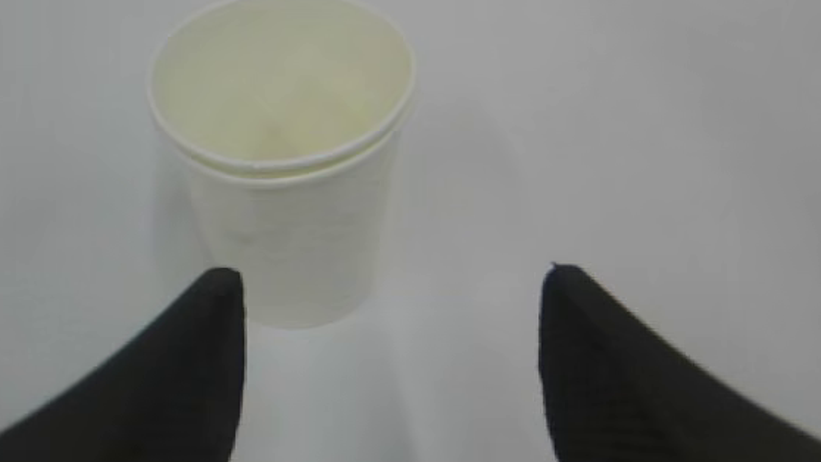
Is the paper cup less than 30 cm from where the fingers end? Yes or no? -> Yes.
